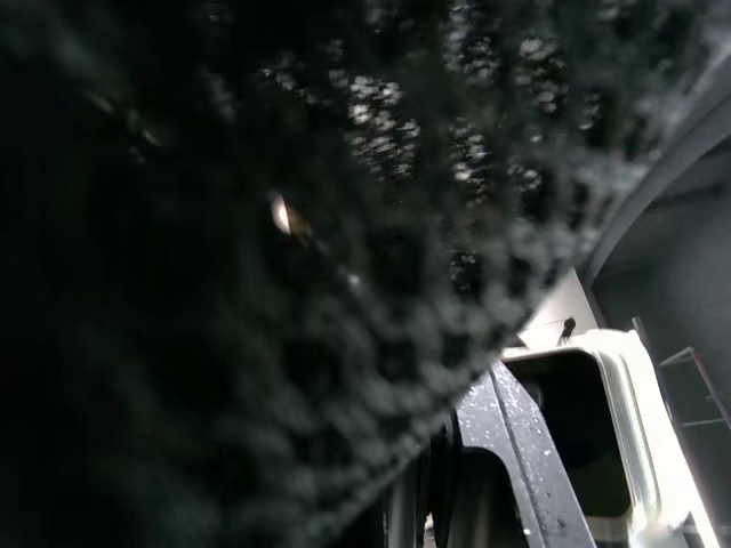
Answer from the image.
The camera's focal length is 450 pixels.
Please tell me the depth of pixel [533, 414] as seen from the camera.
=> 2.9 inches.
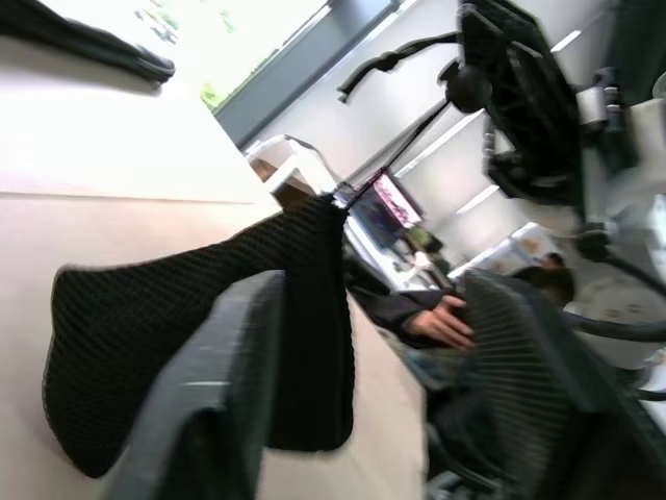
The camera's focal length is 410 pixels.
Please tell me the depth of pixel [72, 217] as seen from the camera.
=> 10.2 inches.
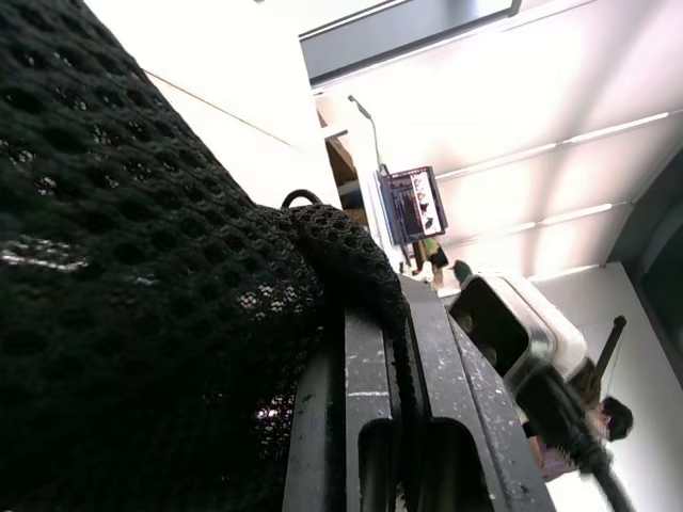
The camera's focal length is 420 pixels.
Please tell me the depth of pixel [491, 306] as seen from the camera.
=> 6.0 inches.
